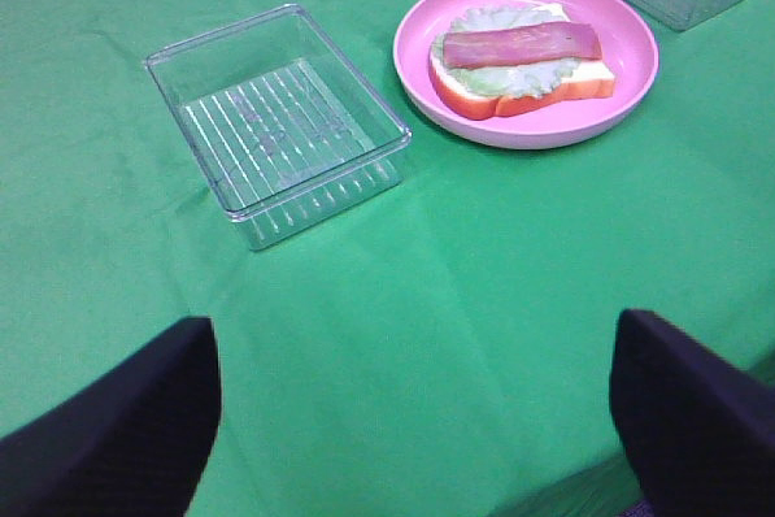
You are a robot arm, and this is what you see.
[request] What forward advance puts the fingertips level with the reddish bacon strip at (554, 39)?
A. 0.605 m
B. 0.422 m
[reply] B
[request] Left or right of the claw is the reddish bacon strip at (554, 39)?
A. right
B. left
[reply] A
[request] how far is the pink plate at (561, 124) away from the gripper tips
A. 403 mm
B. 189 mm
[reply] A
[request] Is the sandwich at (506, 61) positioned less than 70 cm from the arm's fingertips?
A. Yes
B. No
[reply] A
